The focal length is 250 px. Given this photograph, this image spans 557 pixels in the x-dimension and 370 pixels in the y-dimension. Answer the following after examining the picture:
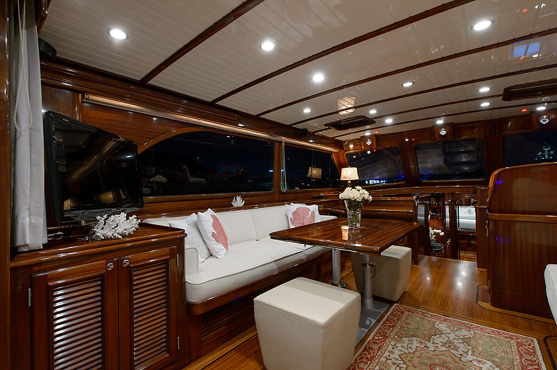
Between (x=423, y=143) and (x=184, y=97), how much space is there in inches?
189

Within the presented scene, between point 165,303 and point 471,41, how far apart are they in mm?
2978

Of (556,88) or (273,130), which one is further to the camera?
(273,130)

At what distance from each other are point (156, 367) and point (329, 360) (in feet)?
3.59

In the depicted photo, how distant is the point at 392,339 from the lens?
2020 millimetres

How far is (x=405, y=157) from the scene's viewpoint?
5.72 m

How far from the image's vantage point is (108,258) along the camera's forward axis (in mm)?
1441

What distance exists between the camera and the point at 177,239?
1786 millimetres

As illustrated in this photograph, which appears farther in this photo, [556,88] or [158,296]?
[556,88]

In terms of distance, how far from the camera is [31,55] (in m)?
1.28

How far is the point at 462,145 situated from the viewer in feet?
17.0

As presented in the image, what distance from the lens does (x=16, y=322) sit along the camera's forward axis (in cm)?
114

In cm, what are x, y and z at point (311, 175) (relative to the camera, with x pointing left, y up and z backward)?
(-75, 21, -579)

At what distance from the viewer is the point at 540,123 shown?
4.12 metres

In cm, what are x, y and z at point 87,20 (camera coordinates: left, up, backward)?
(126, 109, -168)

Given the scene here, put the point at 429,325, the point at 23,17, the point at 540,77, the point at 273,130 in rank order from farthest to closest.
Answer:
1. the point at 273,130
2. the point at 540,77
3. the point at 429,325
4. the point at 23,17

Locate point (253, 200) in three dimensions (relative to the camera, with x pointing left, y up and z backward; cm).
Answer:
(41, -25, -413)

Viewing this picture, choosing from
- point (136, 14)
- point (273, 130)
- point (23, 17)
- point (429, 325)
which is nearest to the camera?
point (23, 17)

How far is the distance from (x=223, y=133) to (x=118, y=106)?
4.68ft

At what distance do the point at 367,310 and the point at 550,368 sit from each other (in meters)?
1.22

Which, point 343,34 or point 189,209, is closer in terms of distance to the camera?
point 343,34

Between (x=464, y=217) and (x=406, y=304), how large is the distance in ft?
16.5

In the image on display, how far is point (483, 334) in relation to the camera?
206 cm
